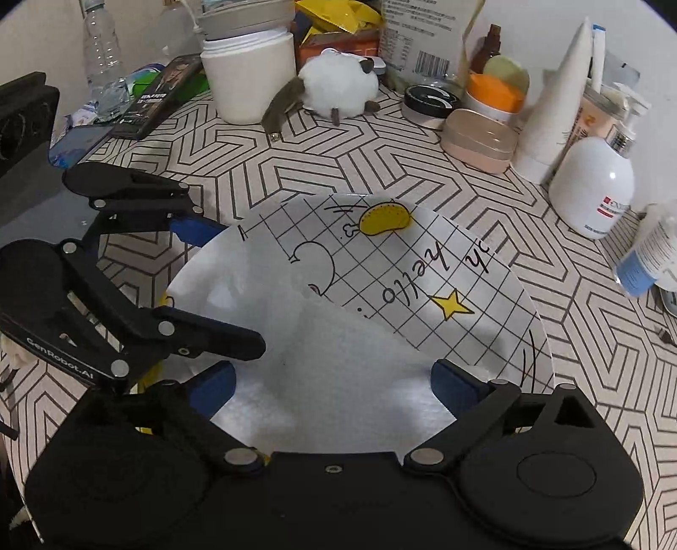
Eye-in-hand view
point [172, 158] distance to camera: 27 centimeters
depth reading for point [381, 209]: 18 centimeters
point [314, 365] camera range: 15 centimeters
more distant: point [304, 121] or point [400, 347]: point [304, 121]
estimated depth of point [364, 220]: 19 centimeters
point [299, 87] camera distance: 26 centimeters
